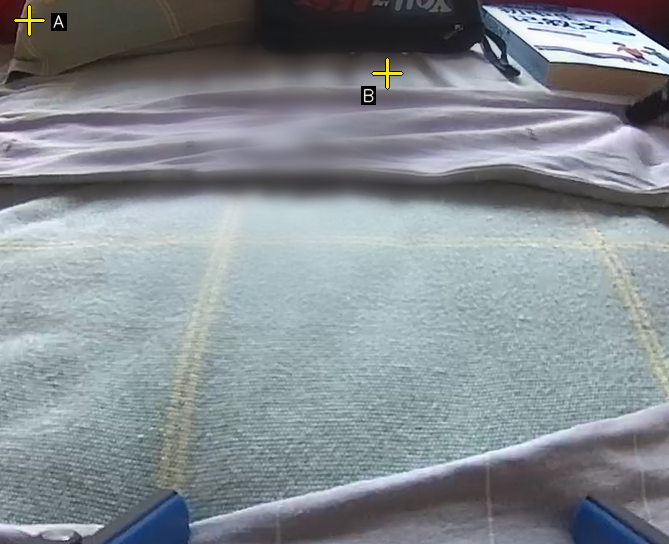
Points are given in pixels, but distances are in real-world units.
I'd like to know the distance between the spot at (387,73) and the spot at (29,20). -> about 33.8 cm
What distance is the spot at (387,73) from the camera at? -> about 45.6 cm
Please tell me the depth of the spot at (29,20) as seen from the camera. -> about 48.4 cm
